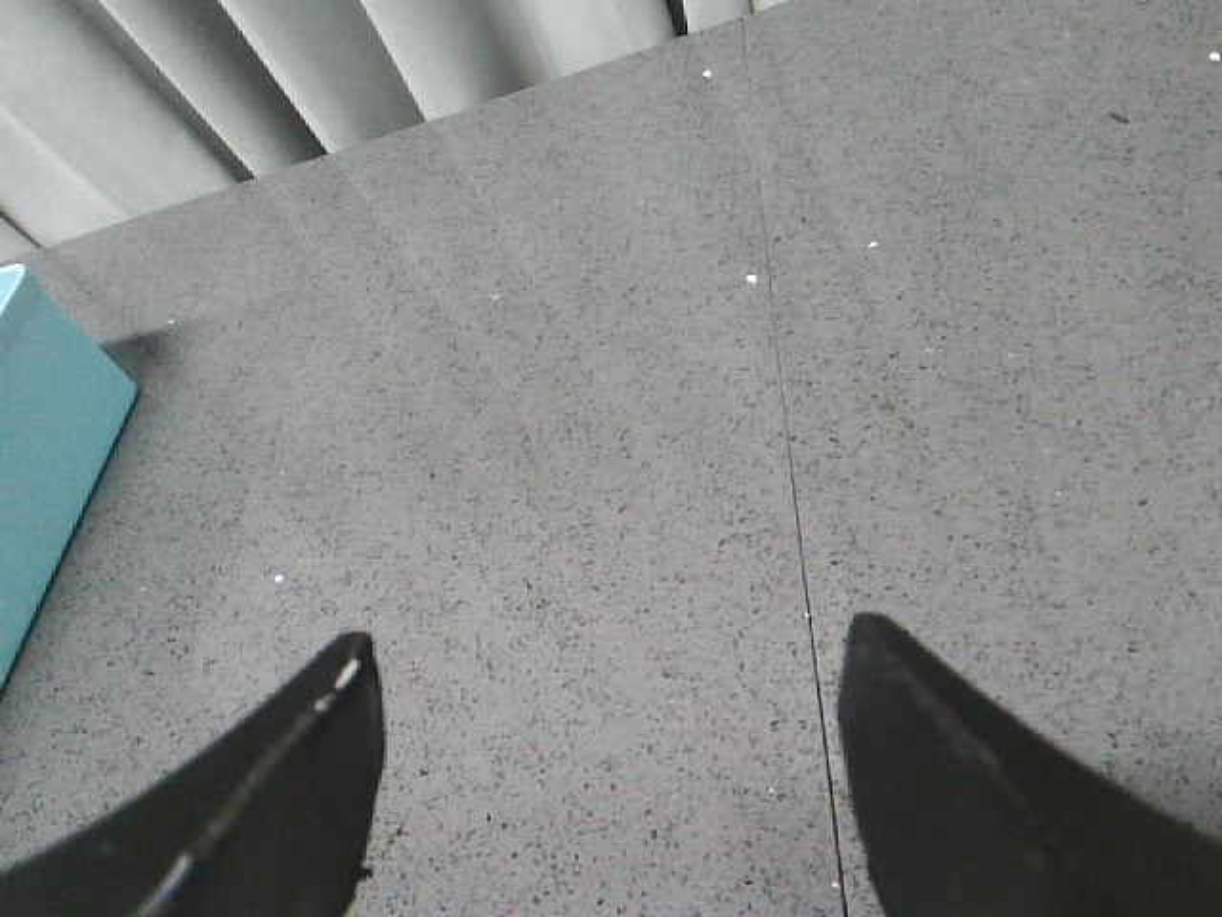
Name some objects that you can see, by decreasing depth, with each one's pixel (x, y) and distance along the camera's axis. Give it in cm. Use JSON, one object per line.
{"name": "white curtain", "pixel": [111, 111], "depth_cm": 67.4}
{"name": "teal box", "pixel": [63, 404], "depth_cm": 53.7}

